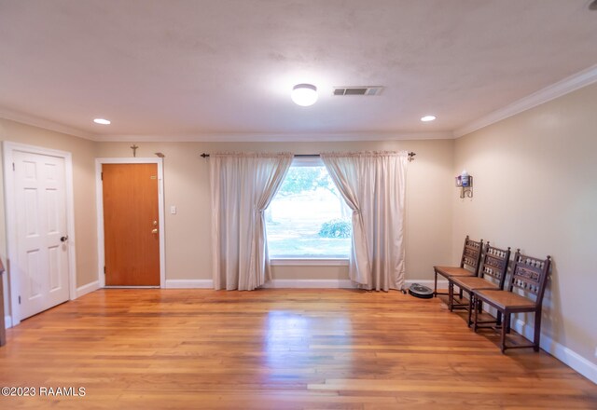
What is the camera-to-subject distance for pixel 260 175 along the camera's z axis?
4016 millimetres

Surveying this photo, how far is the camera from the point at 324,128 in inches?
143

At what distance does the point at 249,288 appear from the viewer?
13.1ft

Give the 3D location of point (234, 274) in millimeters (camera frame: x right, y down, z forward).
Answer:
(-1010, 1099, 4059)

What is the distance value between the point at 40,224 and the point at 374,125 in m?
4.51

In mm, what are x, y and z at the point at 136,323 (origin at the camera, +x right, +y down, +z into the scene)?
(-1873, 1376, 2971)

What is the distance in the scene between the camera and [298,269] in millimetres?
4164

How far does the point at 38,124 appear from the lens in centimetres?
317

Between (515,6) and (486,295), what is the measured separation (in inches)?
96.5

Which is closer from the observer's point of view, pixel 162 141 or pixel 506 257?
pixel 506 257

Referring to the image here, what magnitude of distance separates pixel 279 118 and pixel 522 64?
2307mm

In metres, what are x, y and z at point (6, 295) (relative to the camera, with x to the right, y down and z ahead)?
(-3.29, 1.02, 2.89)

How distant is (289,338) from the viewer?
262cm

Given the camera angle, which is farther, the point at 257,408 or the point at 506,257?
the point at 506,257

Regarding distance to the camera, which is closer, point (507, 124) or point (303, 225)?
point (507, 124)

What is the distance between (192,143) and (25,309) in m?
2.92

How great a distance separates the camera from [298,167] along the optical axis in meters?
4.15

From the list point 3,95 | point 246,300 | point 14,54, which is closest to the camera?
point 14,54

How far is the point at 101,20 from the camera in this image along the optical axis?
1.40m

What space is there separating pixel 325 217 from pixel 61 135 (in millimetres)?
3910

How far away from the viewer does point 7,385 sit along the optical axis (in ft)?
6.57

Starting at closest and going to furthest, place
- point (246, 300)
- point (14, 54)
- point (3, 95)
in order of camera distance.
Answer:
1. point (14, 54)
2. point (3, 95)
3. point (246, 300)

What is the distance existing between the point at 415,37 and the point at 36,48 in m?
2.41
